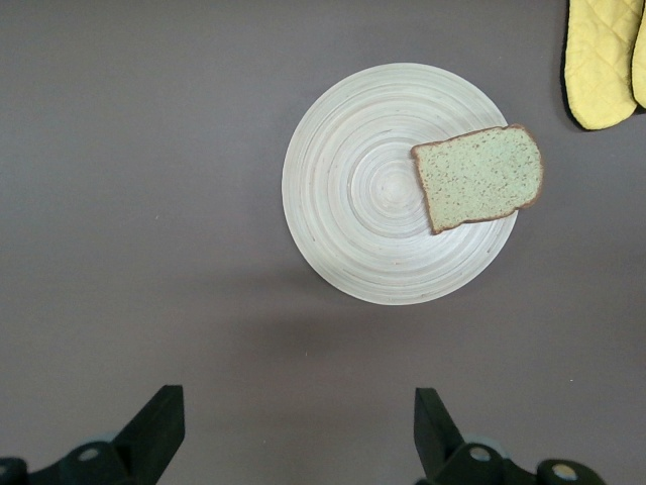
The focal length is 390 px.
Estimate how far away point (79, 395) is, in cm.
56.2
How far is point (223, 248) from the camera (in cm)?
53.4
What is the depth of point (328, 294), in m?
0.55
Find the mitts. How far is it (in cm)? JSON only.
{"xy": [607, 56], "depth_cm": 48.5}
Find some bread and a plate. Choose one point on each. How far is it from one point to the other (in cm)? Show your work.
Bread: at (479, 177), depth ≈ 47.7 cm
Plate: at (373, 192), depth ≈ 51.5 cm
Gap in the image plane ≈ 12.6 cm
Depth gap = 51.5 − 47.7 = 3.8 cm
Distance = √(gap in the image plane² + depth gap²) = √(12.6² + 3.8²) = 13.2 cm
